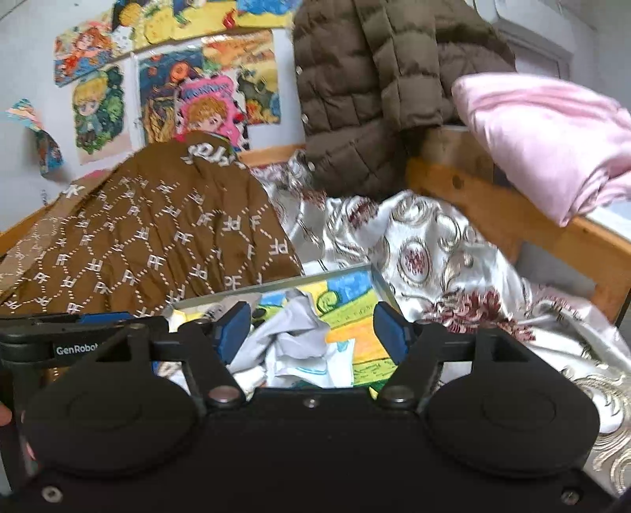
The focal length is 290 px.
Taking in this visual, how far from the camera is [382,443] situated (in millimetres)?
45

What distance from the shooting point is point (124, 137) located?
0.849 meters

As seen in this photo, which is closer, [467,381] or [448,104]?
[467,381]

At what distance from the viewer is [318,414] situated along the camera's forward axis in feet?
0.175

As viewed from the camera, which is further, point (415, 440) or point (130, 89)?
point (130, 89)

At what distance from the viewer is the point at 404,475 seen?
3.8 centimetres

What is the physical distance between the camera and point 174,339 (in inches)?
3.27

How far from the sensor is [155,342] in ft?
0.263

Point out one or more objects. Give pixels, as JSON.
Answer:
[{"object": "box", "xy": [335, 272]}, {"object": "silver floral bedspread", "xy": [434, 261]}, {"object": "white cloth", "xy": [292, 336]}, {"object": "pink folded cloth", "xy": [552, 138]}, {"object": "wooden bed rail", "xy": [493, 209]}]

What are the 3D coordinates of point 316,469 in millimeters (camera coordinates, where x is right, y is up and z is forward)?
(-1, -35, 40)

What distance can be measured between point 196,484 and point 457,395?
55mm

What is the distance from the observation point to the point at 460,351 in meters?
0.084

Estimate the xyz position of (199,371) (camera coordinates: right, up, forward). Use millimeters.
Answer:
(-31, -29, 67)

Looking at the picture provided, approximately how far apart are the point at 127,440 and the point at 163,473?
1.0cm

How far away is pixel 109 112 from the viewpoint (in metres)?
0.798

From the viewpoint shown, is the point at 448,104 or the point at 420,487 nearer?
the point at 420,487

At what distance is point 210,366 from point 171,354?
0.81 inches
